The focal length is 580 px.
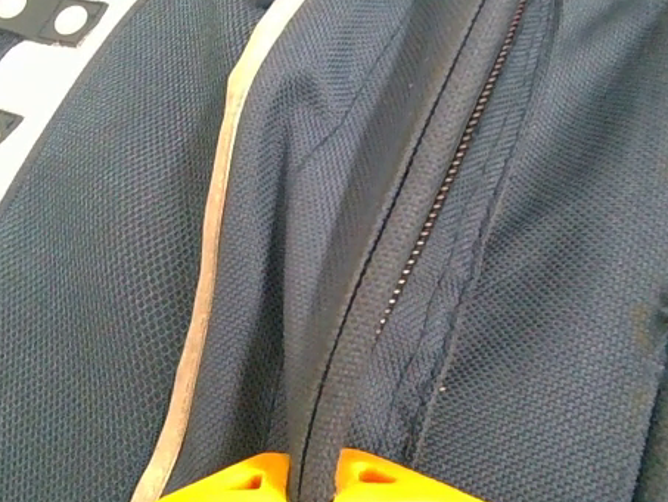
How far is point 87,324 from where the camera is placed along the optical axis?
0.398ft

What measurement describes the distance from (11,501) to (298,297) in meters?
0.07

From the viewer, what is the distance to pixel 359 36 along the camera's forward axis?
0.12m

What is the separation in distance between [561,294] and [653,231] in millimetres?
22

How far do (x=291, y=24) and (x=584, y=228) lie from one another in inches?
2.74

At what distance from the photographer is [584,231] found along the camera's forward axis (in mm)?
111

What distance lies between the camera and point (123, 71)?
0.462ft

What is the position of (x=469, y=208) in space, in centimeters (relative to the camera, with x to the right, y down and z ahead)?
(2.4, -0.7, 10.5)

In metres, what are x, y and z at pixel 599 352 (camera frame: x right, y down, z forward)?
(0.044, 0.017, 0.097)

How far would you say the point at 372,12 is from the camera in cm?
12.1

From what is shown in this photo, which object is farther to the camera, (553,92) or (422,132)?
(553,92)

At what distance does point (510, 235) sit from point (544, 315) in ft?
0.06

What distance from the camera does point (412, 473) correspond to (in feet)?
0.26

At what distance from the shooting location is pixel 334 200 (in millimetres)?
105

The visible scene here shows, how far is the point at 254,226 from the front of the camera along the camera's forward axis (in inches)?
4.32

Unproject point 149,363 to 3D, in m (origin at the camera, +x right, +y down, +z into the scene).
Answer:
(-0.038, 0.023, 0.116)

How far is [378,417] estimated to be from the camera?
0.310 ft

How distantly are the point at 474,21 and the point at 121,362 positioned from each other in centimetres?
9.3

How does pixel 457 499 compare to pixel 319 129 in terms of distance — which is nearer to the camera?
pixel 457 499

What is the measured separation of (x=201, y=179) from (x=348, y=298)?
59 mm

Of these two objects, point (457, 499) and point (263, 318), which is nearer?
point (457, 499)
